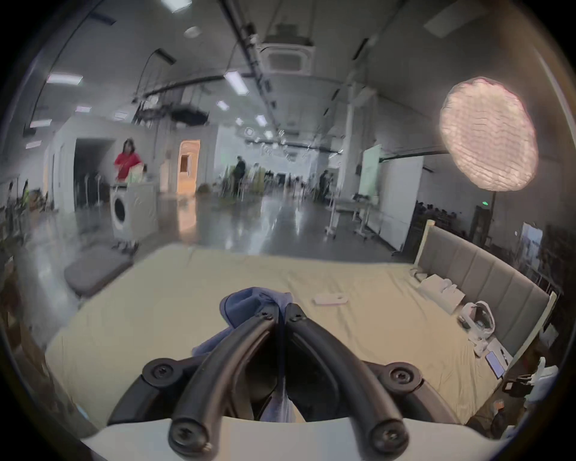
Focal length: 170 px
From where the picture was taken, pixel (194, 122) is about 218.7 in away.
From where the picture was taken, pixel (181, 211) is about 148.3 in away.
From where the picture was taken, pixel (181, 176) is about 246.9 in away.
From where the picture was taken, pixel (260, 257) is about 41.7 in away.
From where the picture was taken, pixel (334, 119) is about 240.2 in away.
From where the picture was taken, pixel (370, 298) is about 29.6 in away.
